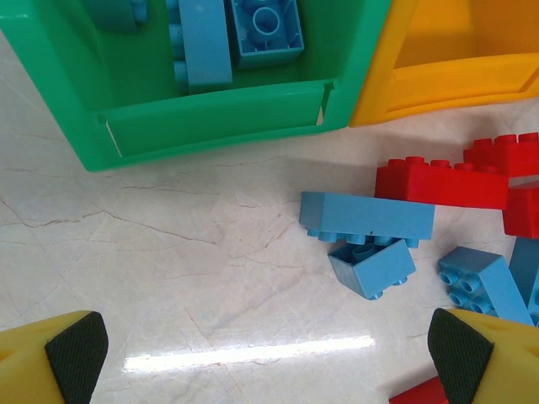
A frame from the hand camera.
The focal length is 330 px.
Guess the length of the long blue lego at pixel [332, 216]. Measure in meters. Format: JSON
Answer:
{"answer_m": 0.069}
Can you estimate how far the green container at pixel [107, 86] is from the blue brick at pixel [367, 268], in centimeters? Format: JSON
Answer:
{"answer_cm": 15.5}
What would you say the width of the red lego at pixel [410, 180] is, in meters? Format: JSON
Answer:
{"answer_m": 0.024}
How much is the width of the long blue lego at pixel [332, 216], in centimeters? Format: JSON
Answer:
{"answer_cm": 2.4}
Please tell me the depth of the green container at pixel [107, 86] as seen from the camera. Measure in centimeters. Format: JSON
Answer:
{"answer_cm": 15.7}
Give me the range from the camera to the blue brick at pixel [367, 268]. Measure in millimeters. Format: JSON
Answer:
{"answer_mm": 165}
